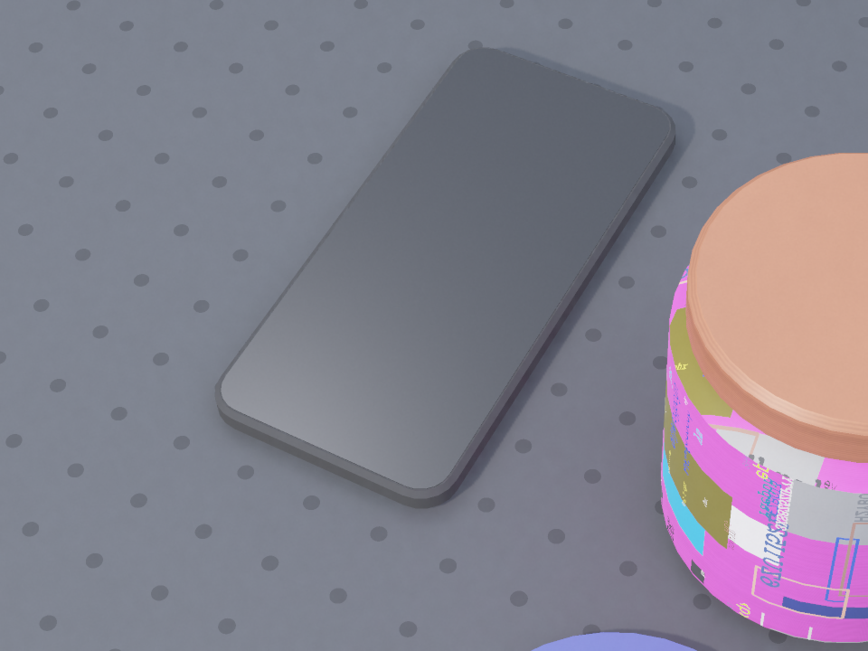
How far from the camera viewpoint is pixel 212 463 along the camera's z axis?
0.572 metres

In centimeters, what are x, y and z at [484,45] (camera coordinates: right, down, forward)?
(1.6, -8.9, 66.1)

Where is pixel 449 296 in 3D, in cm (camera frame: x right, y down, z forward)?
(0.4, -0.8, 59.2)

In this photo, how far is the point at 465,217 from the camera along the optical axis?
60.9 cm

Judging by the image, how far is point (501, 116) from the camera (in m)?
0.632

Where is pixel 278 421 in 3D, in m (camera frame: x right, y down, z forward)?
(-0.043, 0.026, 0.569)

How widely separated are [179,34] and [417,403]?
6.76 inches

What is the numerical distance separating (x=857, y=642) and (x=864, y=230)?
0.108 metres

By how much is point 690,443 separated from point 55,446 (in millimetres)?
186

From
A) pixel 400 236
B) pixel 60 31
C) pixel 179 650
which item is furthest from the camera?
pixel 60 31

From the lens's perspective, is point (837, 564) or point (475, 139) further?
point (475, 139)

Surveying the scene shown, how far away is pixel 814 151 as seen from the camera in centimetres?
62.7

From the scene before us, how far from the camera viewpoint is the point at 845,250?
482 millimetres

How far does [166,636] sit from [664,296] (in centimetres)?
17.2

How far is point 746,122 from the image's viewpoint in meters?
0.635

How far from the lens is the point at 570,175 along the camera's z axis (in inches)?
24.24

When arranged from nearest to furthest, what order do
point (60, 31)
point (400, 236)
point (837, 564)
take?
1. point (837, 564)
2. point (400, 236)
3. point (60, 31)

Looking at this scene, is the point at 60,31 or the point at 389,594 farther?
the point at 60,31

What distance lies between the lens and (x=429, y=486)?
554mm

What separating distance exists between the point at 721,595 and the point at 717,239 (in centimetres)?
9.9

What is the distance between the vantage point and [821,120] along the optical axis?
0.634 meters

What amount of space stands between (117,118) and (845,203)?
0.256 metres
